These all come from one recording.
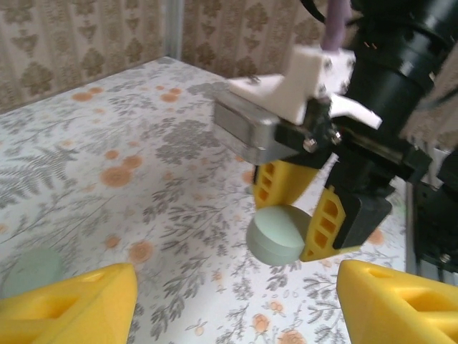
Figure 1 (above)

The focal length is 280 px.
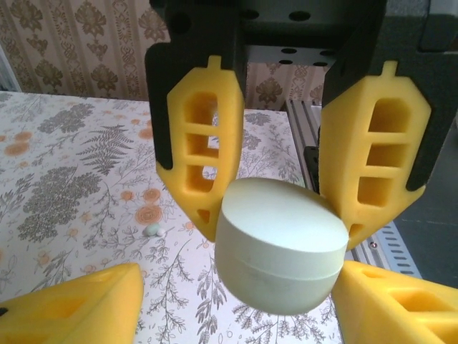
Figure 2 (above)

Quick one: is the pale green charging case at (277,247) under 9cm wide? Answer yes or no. Yes
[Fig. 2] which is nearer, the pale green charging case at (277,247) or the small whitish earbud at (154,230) The pale green charging case
